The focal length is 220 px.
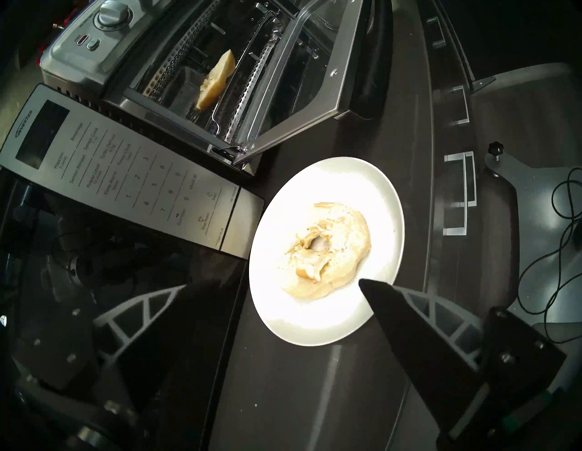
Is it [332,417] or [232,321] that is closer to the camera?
[332,417]

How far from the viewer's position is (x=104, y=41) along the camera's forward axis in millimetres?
180

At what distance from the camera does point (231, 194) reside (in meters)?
0.271

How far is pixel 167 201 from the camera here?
220 mm

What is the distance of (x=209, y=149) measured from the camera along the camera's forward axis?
28.6cm

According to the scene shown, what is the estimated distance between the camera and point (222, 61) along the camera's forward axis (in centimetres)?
29.0

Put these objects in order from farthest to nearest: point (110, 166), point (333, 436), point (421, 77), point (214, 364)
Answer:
point (214, 364) → point (421, 77) → point (110, 166) → point (333, 436)

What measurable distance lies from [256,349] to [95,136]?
27.3 cm

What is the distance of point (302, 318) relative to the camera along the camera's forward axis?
7.82 inches

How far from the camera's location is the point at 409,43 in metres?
0.233

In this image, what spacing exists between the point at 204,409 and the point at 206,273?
0.167 metres

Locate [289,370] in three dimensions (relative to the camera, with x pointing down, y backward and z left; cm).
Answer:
(14.0, -20.0, 0.0)

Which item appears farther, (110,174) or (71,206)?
(110,174)

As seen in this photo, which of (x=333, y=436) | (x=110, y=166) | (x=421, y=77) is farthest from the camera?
(x=421, y=77)

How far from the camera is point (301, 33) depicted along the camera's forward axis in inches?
14.75

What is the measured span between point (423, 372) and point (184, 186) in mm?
247

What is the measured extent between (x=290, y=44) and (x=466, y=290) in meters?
0.457

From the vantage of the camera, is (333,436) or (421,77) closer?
(333,436)

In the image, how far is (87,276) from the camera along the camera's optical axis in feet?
0.552

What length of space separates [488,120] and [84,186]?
1.369 m

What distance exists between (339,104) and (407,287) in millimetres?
144

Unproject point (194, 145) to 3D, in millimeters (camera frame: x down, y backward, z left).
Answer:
(-101, -275, 122)

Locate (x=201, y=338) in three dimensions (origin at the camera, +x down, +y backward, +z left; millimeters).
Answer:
(129, -236, 99)
